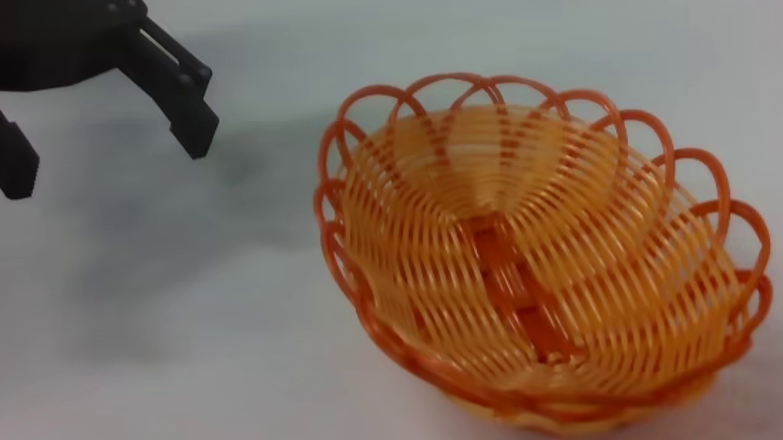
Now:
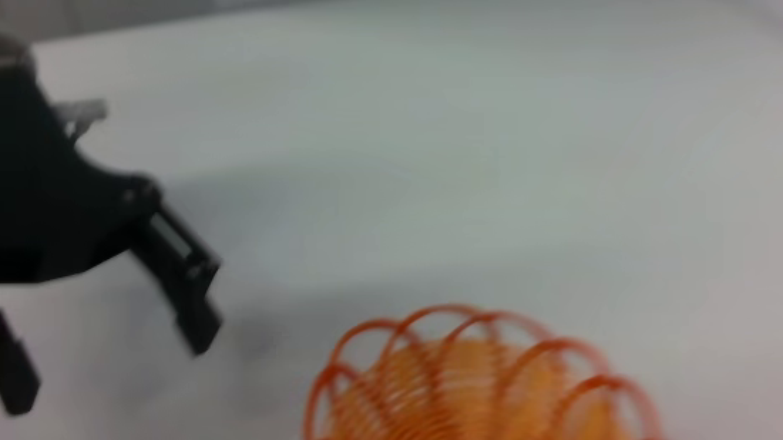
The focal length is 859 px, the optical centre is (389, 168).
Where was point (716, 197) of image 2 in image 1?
[699, 18]
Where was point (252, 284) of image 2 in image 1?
[243, 112]
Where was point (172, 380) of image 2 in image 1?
[171, 188]
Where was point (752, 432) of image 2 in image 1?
[756, 182]
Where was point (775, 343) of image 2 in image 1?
[770, 118]
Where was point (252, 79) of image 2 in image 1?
out of view
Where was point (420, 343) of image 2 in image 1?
[425, 113]
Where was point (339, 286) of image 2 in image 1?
[332, 108]
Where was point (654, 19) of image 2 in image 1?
out of view
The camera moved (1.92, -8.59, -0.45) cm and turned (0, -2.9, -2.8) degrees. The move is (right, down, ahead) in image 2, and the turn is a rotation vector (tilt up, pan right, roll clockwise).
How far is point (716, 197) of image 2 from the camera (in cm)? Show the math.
In image 1: (699, 18)
Lens distortion: small
Without the rotation = (699, 18) rotated by (0, 2.9, 2.8) degrees = (756, 32)
Disparity in y = 32 − 197 = -165 px
Pixels from centre = 32 − 168 = -136 px
Depth = (focal length × move down − pixels from centre × move ahead) ÷ disparity = (859 × (-8.59) − (-136) × (-0.45)) ÷ (-165) = (-7378.81 − 61.2) ÷ (-165) = -7440.01 ÷ (-165) = 45.1 cm
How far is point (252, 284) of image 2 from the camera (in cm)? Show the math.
In image 1: (243, 112)
Lens distortion: small
Without the rotation = (243, 112) rotated by (0, 2.9, 2.8) degrees = (290, 106)
Disparity in y = 106 − 284 = -178 px
Pixels from centre = 106 − 168 = -62 px
Depth = (focal length × move down − pixels from centre × move ahead) ÷ disparity = (859 × (-8.59) − (-62) × (-0.45)) ÷ (-178) = (-7378.81 − 27.9) ÷ (-178) = -7406.71 ÷ (-178) = 41.6 cm
